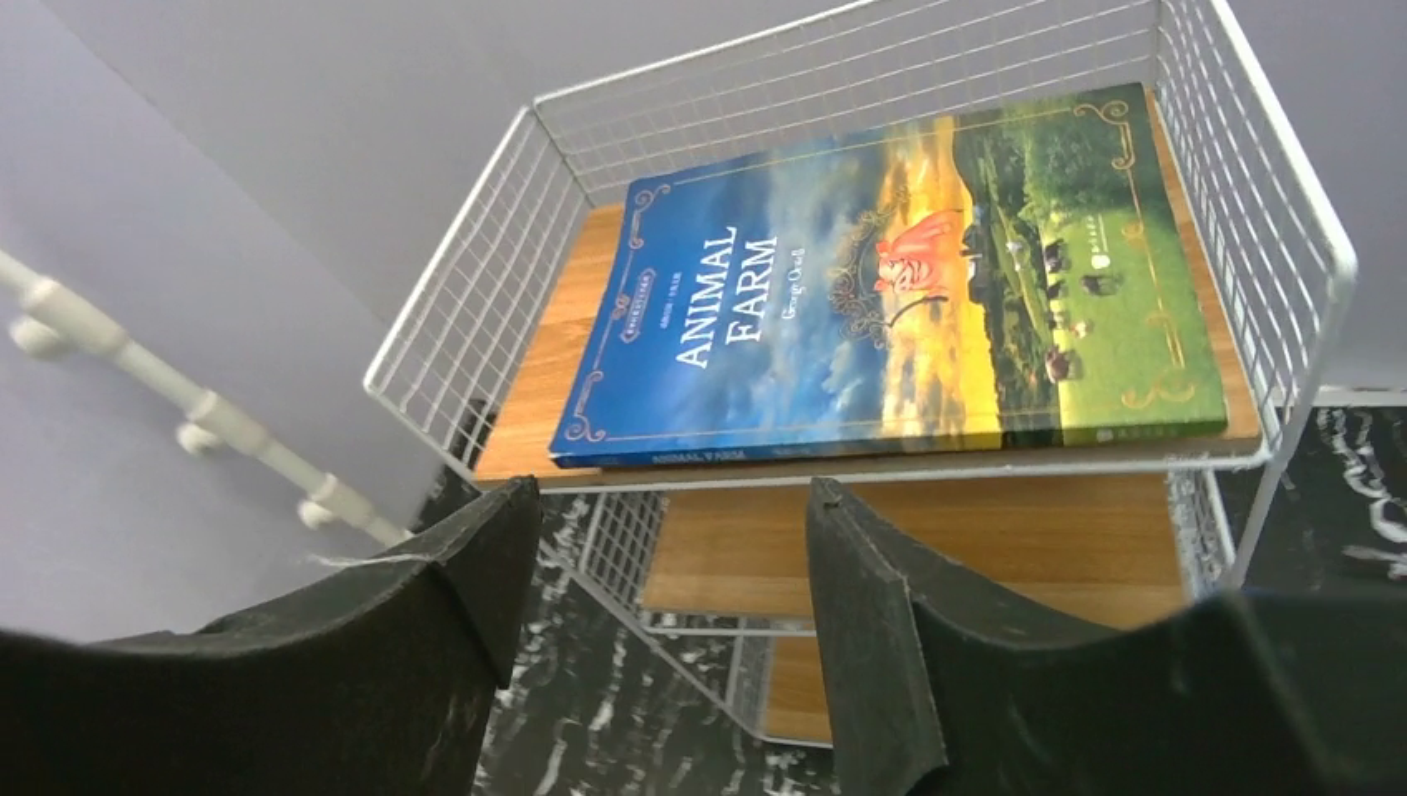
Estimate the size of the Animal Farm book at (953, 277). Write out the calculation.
Actual size ≈ 20.7 cm
Edge pixels: (602, 307), (1184, 258)
Size in pixels = √((1184 - 602)² + (307 - 258)²) = 584 px
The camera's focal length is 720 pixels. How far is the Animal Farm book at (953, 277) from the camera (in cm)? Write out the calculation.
Distance from the camera = focal length · actual size / size in pixels = 720 · 20.7 / 584 = 25.5 cm
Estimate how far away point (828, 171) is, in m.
0.297
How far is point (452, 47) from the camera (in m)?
0.581
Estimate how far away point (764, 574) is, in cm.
42.5
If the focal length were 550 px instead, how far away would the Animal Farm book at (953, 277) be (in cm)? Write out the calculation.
Distance from the camera = focal length · actual size / size in pixels = 550 · 20.7 / 584 = 19.5 cm
